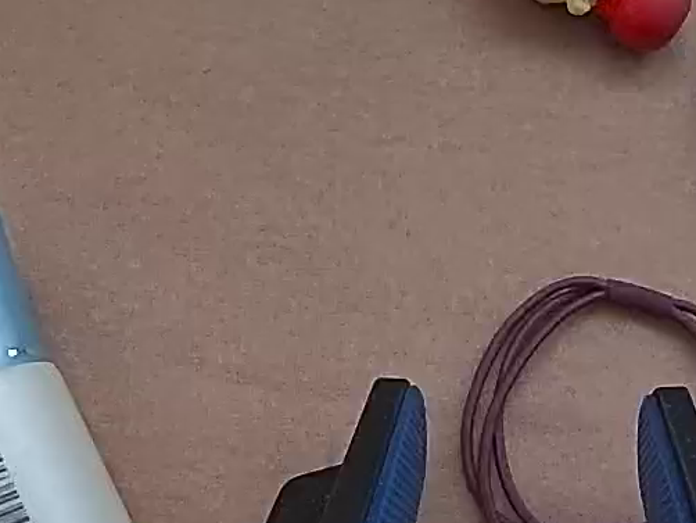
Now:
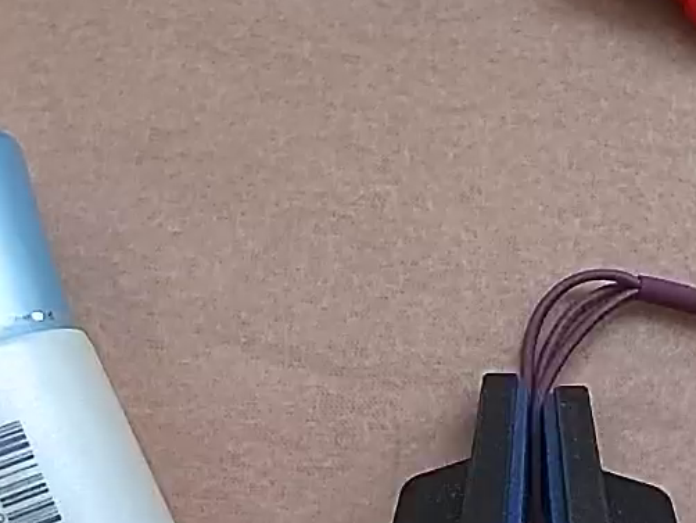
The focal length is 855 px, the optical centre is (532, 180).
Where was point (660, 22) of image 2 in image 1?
[587, 42]
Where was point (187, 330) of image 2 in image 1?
[150, 354]
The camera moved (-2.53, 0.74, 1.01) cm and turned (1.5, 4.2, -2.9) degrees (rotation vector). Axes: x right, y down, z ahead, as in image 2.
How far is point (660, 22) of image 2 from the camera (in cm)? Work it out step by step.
In image 1: (587, 42)
Lens distortion: small
Corrected for the turn = (587, 42) rotated by (-1.5, -4.2, 2.9) degrees = (530, 67)
Shift in x = 530 - 660 = -130 px
Pixels from centre = 530 - 532 = -2 px
Depth = (focal length × move right - pixels from centre × move ahead) / shift = (855 × (-2.53) - (-2) × 1.01) / (-130) = (-2163.15 - (-2.02)) / (-130) = -2161.13 / (-130) = 16.6 cm
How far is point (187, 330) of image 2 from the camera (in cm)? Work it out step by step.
In image 1: (150, 354)
Lens distortion: too large to triangulate
Depth by eye ≈ 11.7 cm
